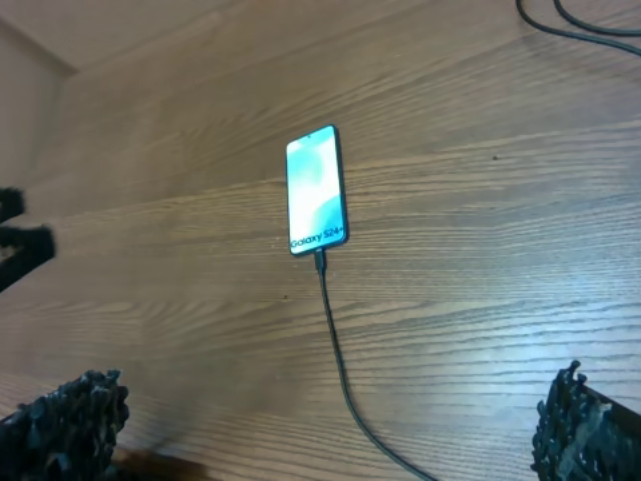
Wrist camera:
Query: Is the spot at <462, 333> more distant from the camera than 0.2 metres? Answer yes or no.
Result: Yes.
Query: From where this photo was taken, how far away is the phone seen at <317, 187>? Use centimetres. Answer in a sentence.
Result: In this image, the depth of the phone seen at <317, 187> is roughly 51.9 centimetres.
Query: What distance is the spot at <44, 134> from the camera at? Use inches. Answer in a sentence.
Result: The spot at <44, 134> lies at roughly 39.8 inches from the camera.
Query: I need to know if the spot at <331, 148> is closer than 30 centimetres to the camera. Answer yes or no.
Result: No.
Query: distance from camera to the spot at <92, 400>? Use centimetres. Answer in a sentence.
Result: Seen from the camera, the spot at <92, 400> lies at a depth of 8.5 centimetres.
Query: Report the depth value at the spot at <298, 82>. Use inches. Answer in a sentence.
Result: Seen from the camera, the spot at <298, 82> lies at a depth of 24.0 inches.
